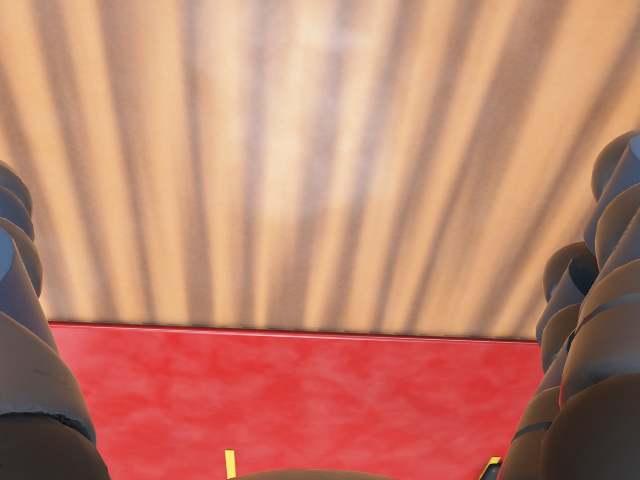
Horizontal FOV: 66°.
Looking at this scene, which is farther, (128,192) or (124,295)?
(124,295)

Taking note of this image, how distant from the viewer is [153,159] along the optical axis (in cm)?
37.5

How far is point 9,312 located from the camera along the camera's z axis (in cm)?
7.4

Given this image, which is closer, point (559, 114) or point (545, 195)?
point (559, 114)

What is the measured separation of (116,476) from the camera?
683 mm

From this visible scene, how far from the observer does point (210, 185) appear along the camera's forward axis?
1.280 feet

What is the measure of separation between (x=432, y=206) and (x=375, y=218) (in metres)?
0.047

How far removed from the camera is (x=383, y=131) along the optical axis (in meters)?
0.362

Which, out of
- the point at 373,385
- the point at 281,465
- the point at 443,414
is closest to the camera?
the point at 373,385

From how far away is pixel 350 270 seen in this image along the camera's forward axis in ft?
1.478

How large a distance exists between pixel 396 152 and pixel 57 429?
33.8 cm

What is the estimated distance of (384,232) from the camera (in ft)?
1.387

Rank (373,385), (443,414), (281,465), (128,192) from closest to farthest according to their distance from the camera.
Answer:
(128,192) < (373,385) < (443,414) < (281,465)

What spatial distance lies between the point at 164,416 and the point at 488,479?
43.9 cm

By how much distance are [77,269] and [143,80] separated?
200mm

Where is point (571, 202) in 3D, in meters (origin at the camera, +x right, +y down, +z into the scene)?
(0.206, -0.031, 0.405)

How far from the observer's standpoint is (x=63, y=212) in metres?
0.405

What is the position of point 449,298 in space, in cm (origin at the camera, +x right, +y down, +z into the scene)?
(12.5, 5.6, 47.6)

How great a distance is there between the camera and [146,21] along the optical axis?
311 mm

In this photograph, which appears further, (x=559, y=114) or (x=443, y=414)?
(x=443, y=414)

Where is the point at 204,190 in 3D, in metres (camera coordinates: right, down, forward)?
(-0.092, -0.039, 0.393)

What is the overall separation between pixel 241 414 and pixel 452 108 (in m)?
0.425

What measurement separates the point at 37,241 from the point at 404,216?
12.35 inches
